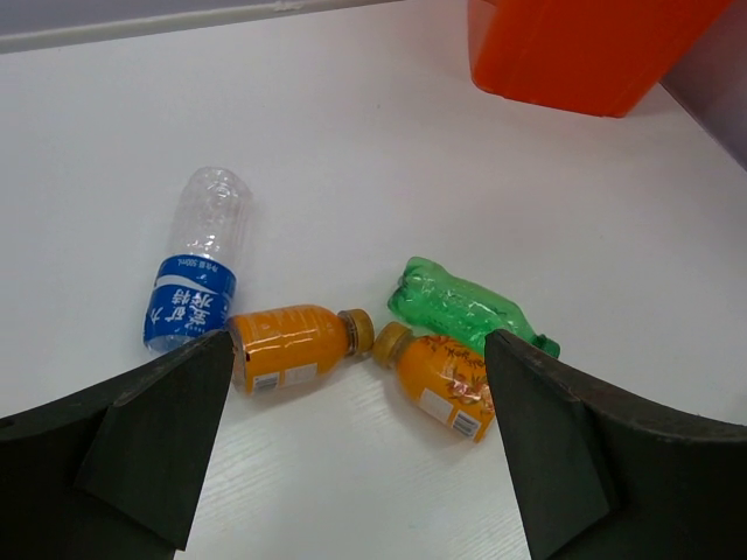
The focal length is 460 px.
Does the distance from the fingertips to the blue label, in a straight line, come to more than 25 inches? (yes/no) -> no
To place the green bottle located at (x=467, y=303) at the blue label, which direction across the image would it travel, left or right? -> left
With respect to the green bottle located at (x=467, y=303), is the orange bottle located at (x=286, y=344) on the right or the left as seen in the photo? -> left
